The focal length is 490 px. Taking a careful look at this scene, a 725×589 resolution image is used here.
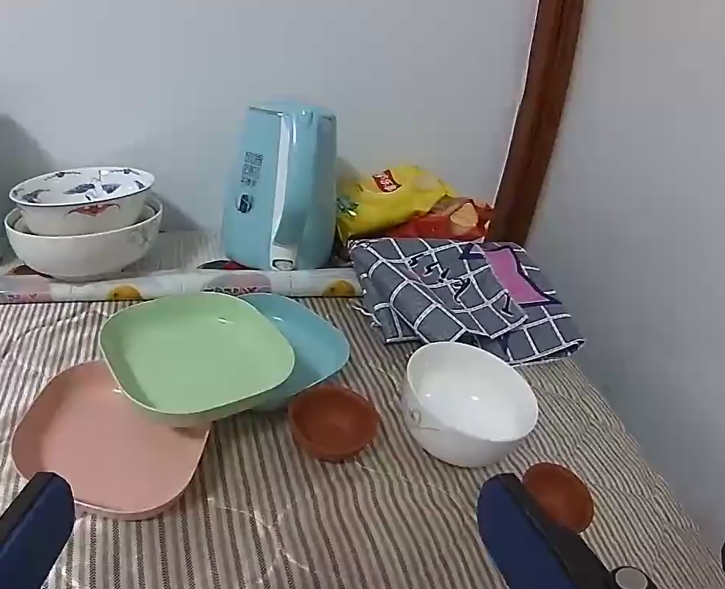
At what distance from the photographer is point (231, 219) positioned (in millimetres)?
575

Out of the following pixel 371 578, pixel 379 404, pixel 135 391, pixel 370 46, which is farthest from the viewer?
pixel 370 46

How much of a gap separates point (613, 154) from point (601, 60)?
0.156 m

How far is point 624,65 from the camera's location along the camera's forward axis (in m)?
0.597

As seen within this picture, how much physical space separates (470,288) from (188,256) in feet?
1.177

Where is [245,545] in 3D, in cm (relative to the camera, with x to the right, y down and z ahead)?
(-7.3, 16.6, 28.2)

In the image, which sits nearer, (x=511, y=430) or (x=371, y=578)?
(x=371, y=578)

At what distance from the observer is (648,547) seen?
0.348 metres

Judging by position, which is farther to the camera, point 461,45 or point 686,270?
point 461,45

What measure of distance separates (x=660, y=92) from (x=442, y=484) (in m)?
0.599

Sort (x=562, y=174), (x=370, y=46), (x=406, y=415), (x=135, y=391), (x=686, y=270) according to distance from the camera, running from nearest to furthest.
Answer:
1. (x=135, y=391)
2. (x=406, y=415)
3. (x=686, y=270)
4. (x=370, y=46)
5. (x=562, y=174)

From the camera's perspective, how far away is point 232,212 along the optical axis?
573 mm

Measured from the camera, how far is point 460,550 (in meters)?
0.317

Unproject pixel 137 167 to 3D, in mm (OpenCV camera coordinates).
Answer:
(-304, -183, 603)

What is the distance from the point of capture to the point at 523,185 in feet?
2.664

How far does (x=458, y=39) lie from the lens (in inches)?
26.87

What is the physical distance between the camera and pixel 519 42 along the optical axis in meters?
0.719

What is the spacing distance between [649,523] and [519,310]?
0.977 feet

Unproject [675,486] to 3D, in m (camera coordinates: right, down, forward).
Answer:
(0.448, 0.244, 0.529)

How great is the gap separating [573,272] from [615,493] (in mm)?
422

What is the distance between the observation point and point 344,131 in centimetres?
69.6

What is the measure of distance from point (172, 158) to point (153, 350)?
13.78 inches

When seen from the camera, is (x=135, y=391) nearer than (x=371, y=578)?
No
